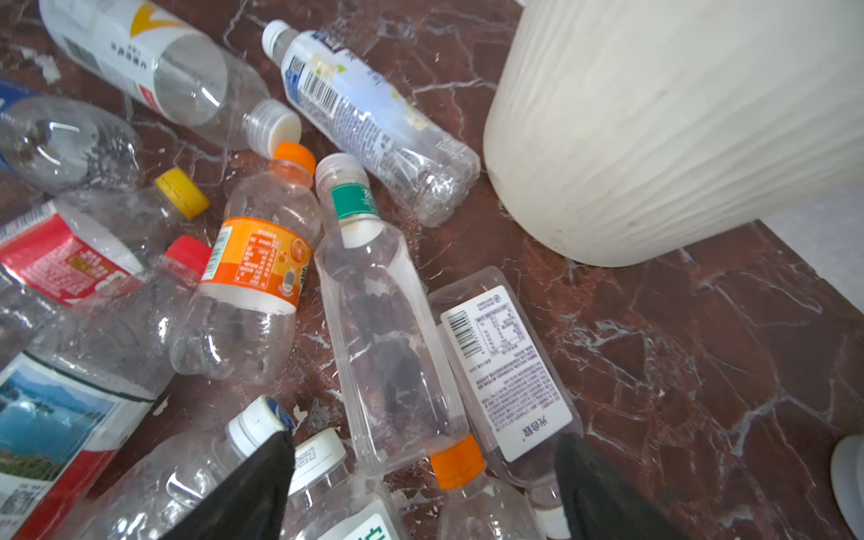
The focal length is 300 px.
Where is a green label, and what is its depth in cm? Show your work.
Location: (352, 195)
Endpoints: (334, 202), (373, 198)
Apparent span = √((373 − 334)² + (202 − 198)²) = 39 px
True span ≈ 2.8 cm
Depth = focal length × true span ÷ apparent span = 300 × 2.8 ÷ 39 = 21.5 cm
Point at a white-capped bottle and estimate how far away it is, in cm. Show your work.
Location: (127, 40)
Endpoints: (147, 105), (194, 28)
Apparent span = √((194 − 147)² + (105 − 28)²) = 90 px
True span ≈ 6.3 cm
Depth = focal length × true span ÷ apparent span = 300 × 6.3 ÷ 90 = 21.0 cm
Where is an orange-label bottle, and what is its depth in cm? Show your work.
Location: (259, 257)
Endpoints: (250, 288), (267, 221)
Apparent span = √((267 − 250)² + (288 − 221)²) = 69 px
True span ≈ 4.0 cm
Depth = focal length × true span ÷ apparent span = 300 × 4.0 ÷ 69 = 17.4 cm
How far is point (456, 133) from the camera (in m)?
0.307
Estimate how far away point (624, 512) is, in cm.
6.3
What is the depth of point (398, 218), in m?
0.270
